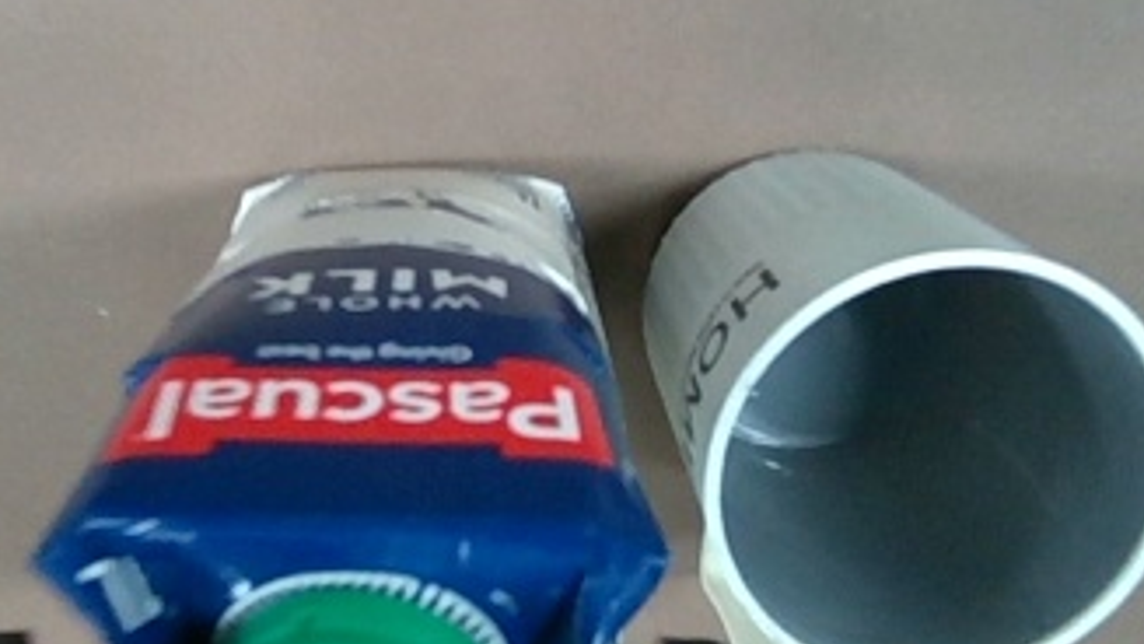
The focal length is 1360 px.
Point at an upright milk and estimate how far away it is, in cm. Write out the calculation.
Position in the image: (365, 565)
Edge pixels: (78, 610), (638, 610)
Apparent span = 638 - 78 = 560 px
Actual span ≈ 5.6 cm
Distance from the camera = focal length × actual span / apparent span = 1360 × 5.6 / 560 = 13.6 cm
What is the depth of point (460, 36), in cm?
30.6
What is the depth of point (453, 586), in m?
0.134
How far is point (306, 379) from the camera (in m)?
0.160
